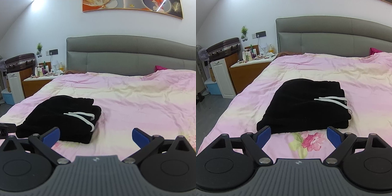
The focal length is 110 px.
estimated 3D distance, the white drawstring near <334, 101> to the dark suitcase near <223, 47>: 163.5 cm
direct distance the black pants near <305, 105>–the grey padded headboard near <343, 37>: 115.0 cm
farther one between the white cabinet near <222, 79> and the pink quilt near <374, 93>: the white cabinet
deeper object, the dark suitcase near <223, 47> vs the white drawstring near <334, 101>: the dark suitcase
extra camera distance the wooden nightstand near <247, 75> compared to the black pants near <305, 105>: 98.8 cm
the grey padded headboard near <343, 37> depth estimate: 108.9 cm
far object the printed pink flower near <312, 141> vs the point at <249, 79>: the point at <249, 79>
